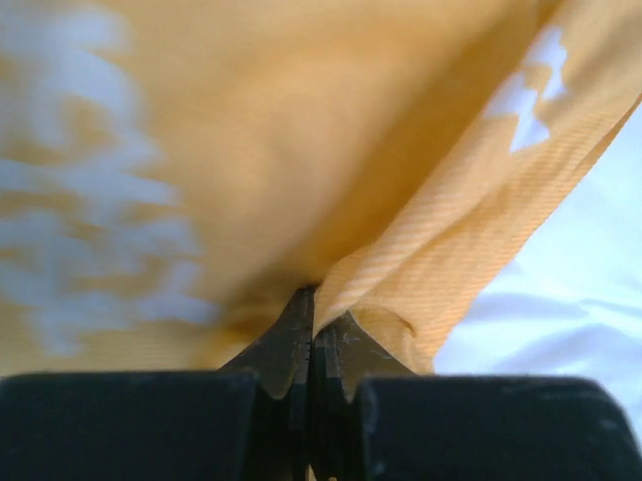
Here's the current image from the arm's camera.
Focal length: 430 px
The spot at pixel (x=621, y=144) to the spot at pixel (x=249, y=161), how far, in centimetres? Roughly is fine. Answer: 20
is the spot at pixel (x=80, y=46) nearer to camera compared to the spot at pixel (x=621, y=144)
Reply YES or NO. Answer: YES
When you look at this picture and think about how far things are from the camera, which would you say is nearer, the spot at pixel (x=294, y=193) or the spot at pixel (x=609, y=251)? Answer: spot at pixel (x=294, y=193)
